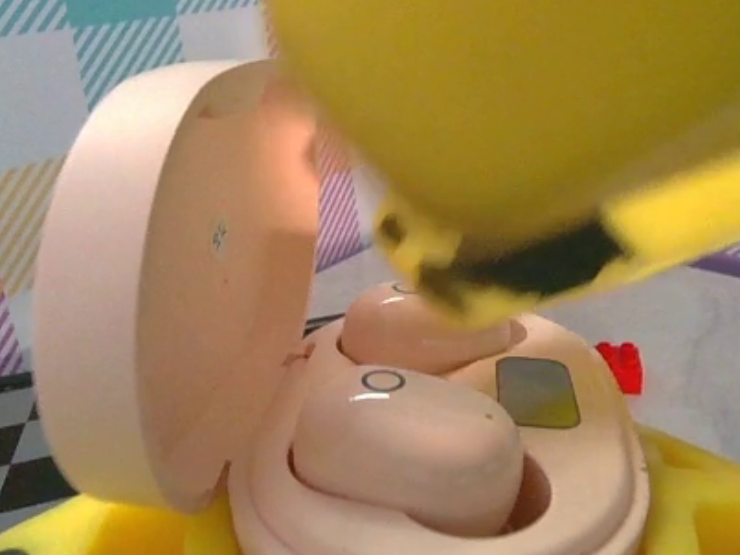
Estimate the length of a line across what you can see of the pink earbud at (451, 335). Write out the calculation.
Real size: about 2.0 cm
Edges: (345, 319), (511, 344)
Size in the image = sqrt((511 - 345)^2 + (344 - 319)^2) = 168 px
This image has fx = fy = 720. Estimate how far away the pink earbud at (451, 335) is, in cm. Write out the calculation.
Distance from the camera = focal length * real size / size in the image = 720 * 2.0 / 168 = 8.6 cm
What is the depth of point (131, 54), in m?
0.552
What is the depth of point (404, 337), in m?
0.082
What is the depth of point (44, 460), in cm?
38.9
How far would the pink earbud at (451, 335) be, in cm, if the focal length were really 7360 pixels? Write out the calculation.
Distance from the camera = focal length * real size / size in the image = 7360 * 2.0 / 168 = 87.6 cm
